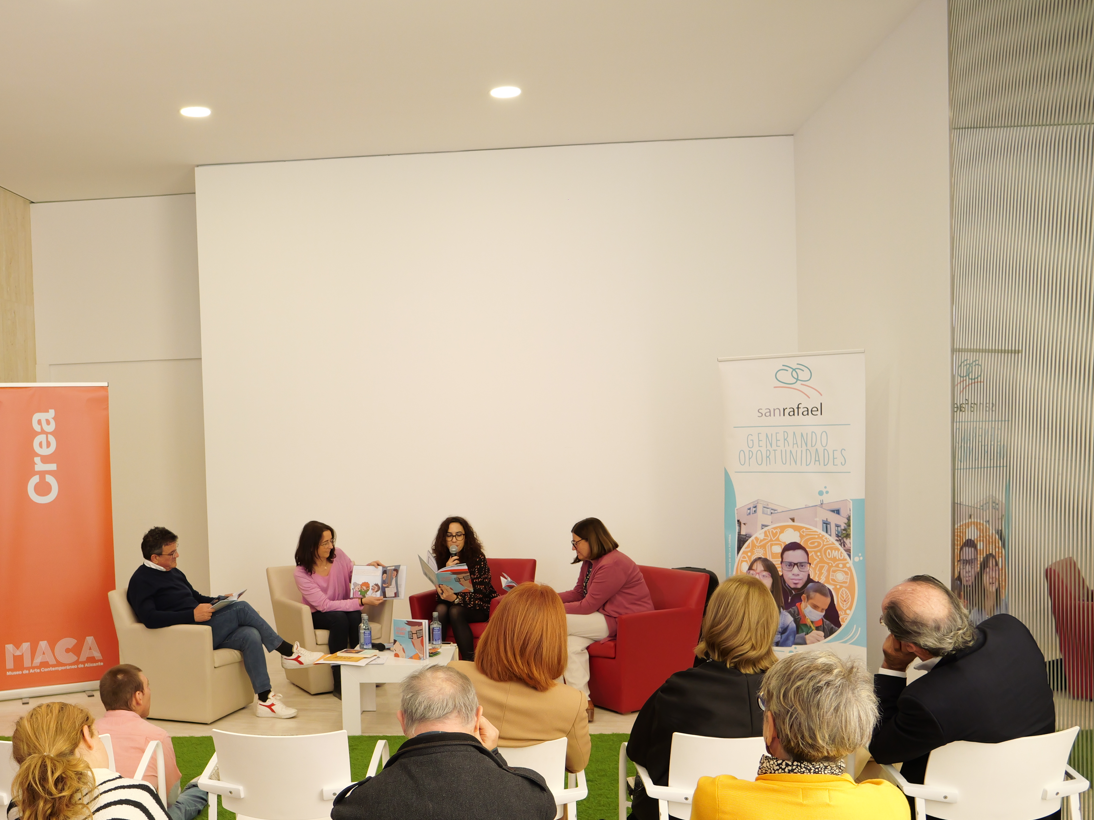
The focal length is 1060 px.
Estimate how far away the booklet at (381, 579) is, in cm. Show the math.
Edges: (350, 581), (405, 581)
Real span ~ 35.6 cm
Apparent span = 405 - 350 = 55 px
Depth = focal length * real span / apparent span = 1060 * 35.6 / 55 = 686.1 cm
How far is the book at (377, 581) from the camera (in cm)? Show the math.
Edges: (350, 582), (405, 582)
Real span ~ 35.5 cm
Apparent span = 405 - 350 = 55 px
Depth = focal length * real span / apparent span = 1060 * 35.5 / 55 = 684.2 cm
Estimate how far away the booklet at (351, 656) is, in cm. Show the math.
Edges: (314, 660), (381, 657)
Real span ~ 37.6 cm
Apparent span = sqrt((381 - 314)**2 + (660 - 657)**2) = 67 px
Depth = focal length * real span / apparent span = 1060 * 37.6 / 67 = 594.9 cm
